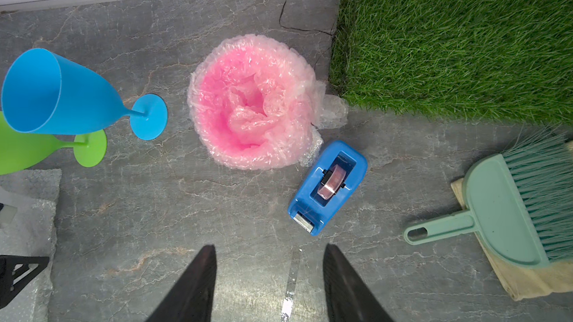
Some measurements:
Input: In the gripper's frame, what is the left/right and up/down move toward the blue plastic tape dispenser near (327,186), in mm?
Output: right: 68 mm / down: 83 mm
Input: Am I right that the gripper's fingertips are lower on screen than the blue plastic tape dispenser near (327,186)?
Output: yes
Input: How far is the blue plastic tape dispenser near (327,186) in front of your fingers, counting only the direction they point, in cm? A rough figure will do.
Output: ~15 cm
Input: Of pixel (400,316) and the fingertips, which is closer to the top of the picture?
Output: the fingertips
